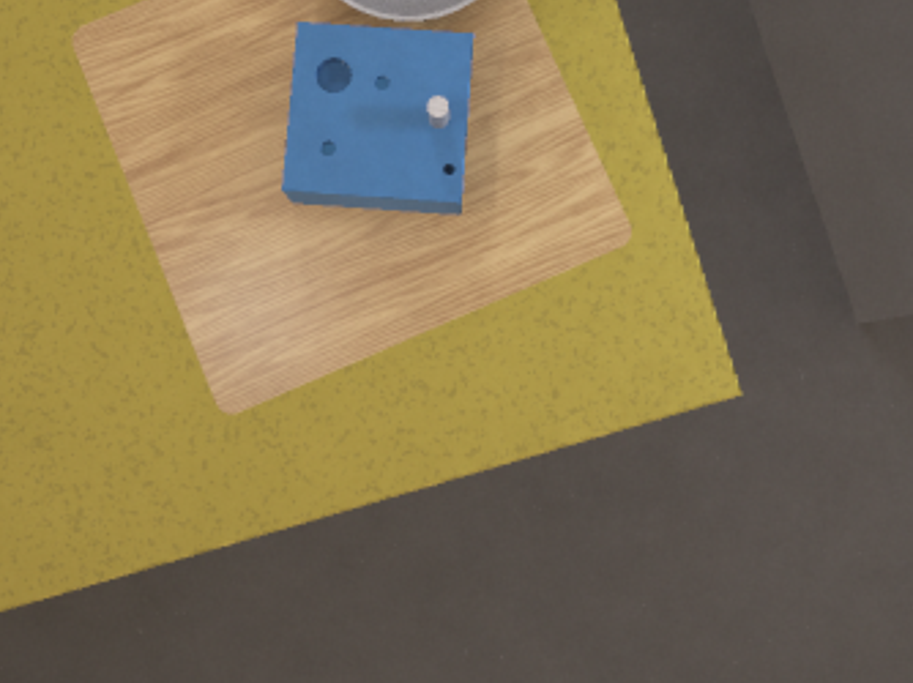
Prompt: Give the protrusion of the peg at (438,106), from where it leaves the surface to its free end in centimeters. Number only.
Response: 2.8

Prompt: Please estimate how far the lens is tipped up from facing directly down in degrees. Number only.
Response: 2

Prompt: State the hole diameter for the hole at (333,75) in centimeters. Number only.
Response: 2.2

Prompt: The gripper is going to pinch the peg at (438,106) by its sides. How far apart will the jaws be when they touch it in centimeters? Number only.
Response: 1.2

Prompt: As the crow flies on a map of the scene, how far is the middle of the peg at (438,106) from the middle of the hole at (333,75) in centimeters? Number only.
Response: 6.9

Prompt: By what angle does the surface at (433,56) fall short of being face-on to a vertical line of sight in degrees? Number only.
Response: 0

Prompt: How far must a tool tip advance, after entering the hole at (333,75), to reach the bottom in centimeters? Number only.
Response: 1.0

